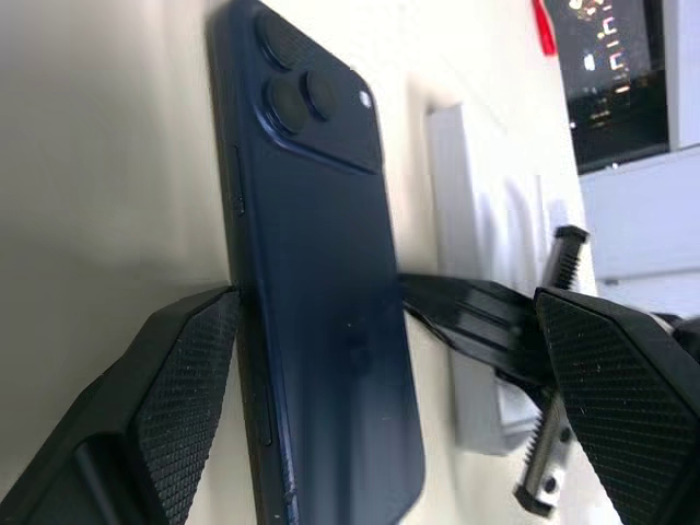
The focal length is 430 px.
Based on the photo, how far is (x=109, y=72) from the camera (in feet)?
0.311

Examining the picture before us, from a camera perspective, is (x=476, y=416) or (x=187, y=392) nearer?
(x=187, y=392)

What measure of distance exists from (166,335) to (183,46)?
0.275 ft

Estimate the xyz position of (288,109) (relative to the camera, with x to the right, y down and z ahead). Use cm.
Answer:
(-1.7, -4.4, 12.0)

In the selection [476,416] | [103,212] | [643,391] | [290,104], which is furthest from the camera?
[476,416]

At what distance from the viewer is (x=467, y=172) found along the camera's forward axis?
22.3 cm

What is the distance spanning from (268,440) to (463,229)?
155 millimetres

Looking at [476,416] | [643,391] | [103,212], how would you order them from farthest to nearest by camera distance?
[476,416], [103,212], [643,391]

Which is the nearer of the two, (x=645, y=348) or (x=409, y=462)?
(x=645, y=348)

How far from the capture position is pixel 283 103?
0.390ft

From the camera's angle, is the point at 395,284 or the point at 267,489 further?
the point at 395,284

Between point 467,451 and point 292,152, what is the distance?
17.9 cm

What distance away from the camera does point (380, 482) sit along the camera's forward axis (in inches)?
5.39

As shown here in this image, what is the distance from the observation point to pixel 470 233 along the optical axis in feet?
0.719

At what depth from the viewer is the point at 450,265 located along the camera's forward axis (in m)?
0.224

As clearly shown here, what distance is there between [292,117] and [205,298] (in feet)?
0.205

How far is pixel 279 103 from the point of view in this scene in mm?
117

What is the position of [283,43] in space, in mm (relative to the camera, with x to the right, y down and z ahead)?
(-19, -66, 124)

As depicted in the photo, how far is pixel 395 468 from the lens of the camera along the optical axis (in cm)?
14.7

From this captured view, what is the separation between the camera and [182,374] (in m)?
0.068

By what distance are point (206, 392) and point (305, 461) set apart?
0.039 metres

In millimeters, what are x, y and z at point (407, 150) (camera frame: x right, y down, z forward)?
(29, -61, 221)

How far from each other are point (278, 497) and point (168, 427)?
0.159ft
